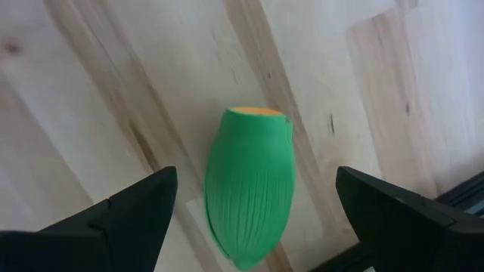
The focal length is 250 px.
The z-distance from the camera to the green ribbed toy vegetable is 4.2 inches.
